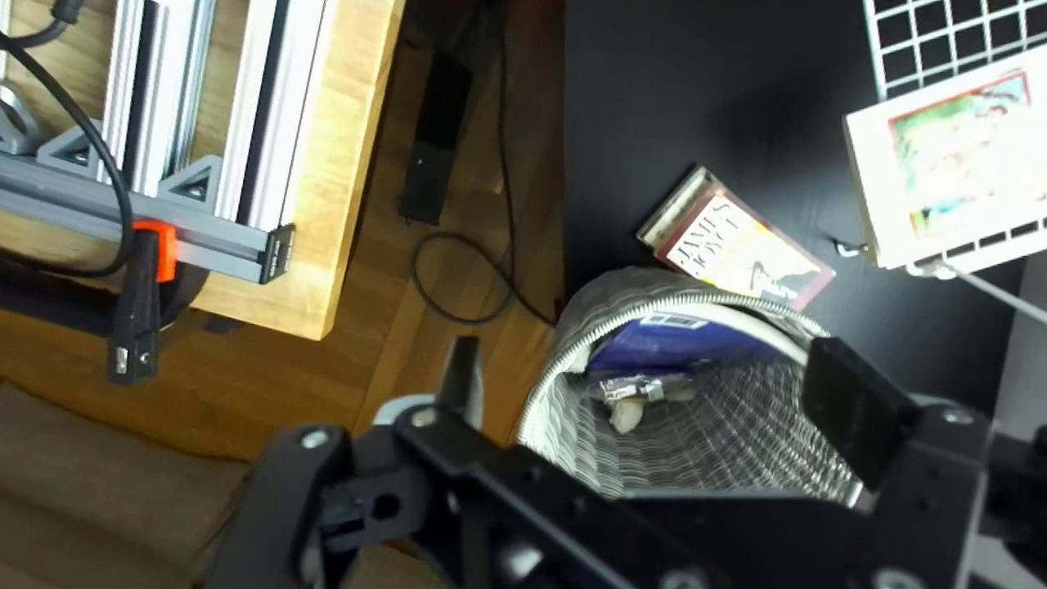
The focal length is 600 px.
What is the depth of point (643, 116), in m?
0.663
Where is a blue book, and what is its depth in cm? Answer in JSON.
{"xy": [654, 343], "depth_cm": 59.1}
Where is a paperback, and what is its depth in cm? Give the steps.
Pixel: (741, 249)
Edges: (665, 200), (801, 309)
Span in pixels = √((801 - 665)² + (309 - 200)²) = 174 px
Actual span ≈ 19.3 cm
Distance from the camera = focal length · actual span / span in pixels = 600 · 19.3 / 174 = 66.6 cm
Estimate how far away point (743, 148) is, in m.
0.667
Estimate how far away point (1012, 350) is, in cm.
72.8
